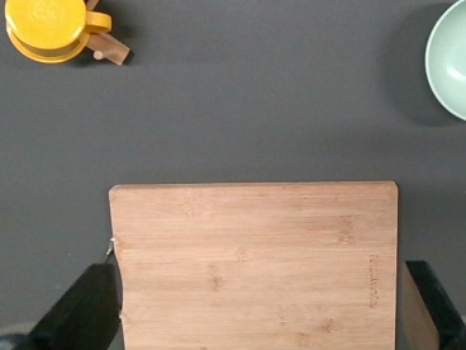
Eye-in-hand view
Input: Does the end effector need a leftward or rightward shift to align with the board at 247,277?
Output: left
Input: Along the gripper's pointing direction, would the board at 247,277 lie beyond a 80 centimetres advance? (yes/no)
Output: no
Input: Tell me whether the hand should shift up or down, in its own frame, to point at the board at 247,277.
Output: down
